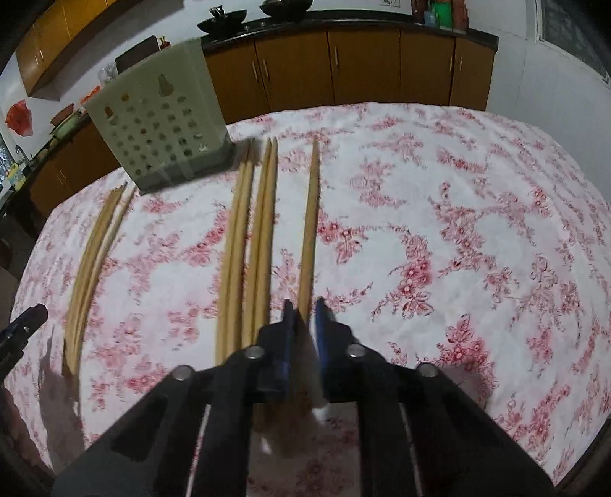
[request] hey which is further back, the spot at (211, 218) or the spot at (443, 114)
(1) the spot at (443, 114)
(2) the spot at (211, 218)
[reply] (1)
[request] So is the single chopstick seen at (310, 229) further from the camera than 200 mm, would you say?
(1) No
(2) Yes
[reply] (1)
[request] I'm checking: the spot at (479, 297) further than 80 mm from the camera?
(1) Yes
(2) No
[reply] (1)
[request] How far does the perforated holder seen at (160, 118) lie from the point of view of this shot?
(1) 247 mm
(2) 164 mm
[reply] (2)
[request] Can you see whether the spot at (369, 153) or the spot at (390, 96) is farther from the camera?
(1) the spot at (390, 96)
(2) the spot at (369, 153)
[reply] (1)
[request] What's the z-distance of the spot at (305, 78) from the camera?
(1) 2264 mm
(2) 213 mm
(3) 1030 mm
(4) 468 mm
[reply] (3)
